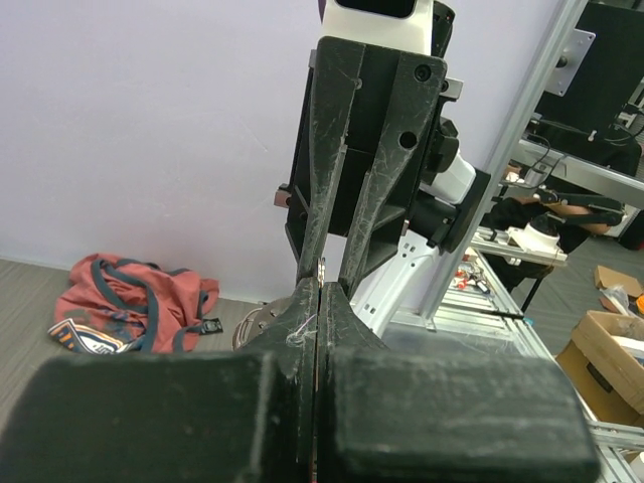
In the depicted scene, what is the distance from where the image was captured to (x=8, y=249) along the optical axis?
31.76 inches

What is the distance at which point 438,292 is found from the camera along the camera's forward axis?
2.877 ft

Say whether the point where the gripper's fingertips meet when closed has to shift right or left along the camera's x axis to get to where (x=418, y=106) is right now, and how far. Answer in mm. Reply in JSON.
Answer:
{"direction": "right", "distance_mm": 46}

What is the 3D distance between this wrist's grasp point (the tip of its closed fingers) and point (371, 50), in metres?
0.12

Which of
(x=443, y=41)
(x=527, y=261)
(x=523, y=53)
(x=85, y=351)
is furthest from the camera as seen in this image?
(x=527, y=261)

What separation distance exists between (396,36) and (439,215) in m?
0.38

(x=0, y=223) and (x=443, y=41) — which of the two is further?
(x=0, y=223)

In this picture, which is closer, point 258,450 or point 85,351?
point 258,450

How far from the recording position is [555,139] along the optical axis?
34.53 inches

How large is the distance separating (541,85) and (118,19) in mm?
706

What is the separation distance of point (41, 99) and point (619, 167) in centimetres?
116.3

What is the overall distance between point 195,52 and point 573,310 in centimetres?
294.3

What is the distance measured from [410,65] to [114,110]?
661mm

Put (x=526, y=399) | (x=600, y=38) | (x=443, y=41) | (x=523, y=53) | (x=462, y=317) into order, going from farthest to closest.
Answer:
(x=462, y=317) > (x=600, y=38) > (x=523, y=53) > (x=443, y=41) > (x=526, y=399)

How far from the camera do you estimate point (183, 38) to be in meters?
0.63

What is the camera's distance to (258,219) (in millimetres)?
795

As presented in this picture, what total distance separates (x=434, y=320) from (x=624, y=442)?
1.305ft

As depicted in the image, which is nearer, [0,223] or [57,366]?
[57,366]

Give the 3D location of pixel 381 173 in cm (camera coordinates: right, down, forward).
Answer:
(2.6, -3.1, 17.4)

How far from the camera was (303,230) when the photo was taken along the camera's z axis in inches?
8.34

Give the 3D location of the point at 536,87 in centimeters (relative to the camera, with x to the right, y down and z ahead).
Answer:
(36.9, -26.8, 67.1)

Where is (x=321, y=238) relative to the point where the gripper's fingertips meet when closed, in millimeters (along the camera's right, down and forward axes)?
(2, -19, 12)

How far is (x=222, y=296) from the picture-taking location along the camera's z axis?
33.36 inches

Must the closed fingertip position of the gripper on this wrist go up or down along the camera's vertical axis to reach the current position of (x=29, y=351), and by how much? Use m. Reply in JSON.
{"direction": "down", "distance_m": 0.150}

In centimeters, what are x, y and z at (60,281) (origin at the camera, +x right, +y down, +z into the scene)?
(-49.6, 7.3, 74.1)

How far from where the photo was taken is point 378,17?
0.19 meters

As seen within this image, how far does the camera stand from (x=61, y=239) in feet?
2.63
